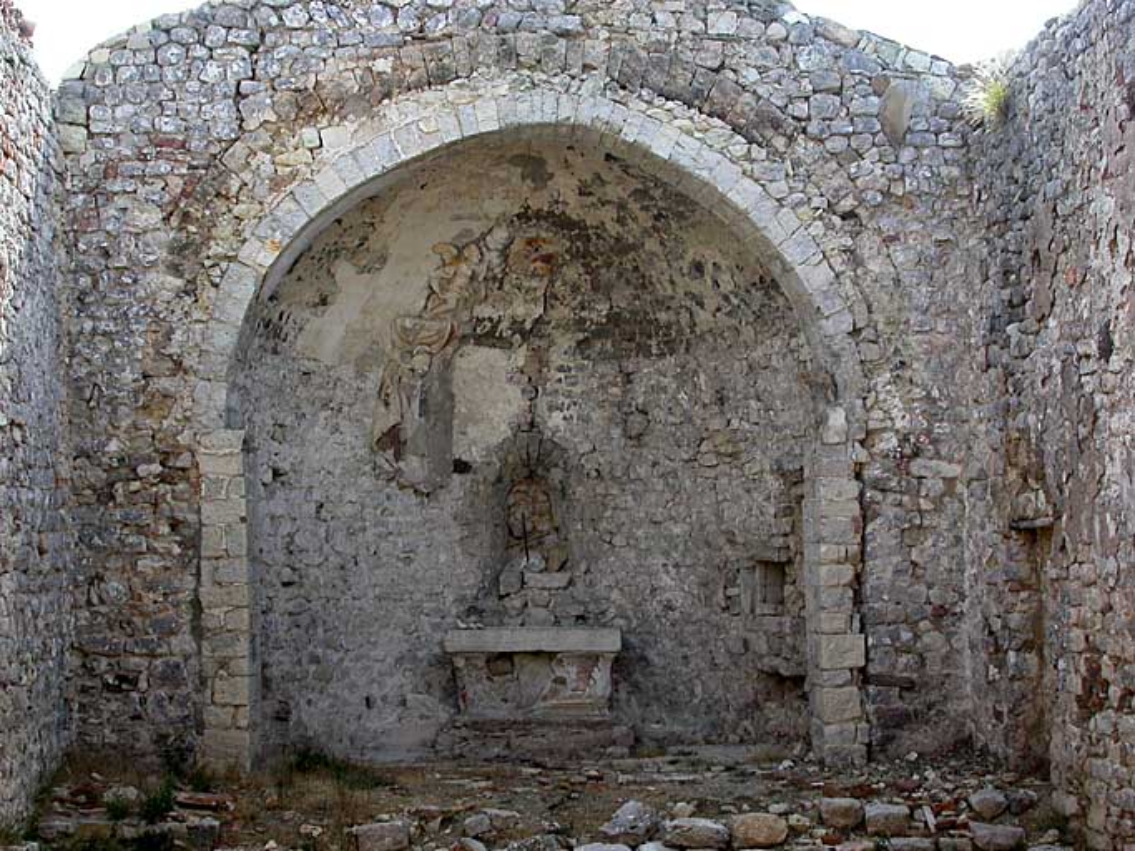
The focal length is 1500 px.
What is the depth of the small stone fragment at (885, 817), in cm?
771.1
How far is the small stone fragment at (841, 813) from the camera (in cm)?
778.1
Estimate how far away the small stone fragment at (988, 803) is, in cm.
786.3
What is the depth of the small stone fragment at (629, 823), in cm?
781.2
